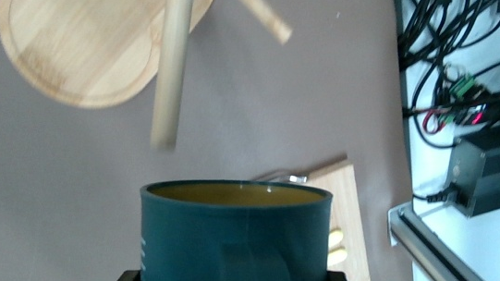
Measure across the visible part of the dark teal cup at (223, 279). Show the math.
True size ~ 6.7 cm
Endpoints: (141, 279), (324, 279)
Apparent size = 324 - 141 = 183 px
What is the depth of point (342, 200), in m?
0.496
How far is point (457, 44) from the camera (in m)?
0.441
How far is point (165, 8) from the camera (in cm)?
32.6
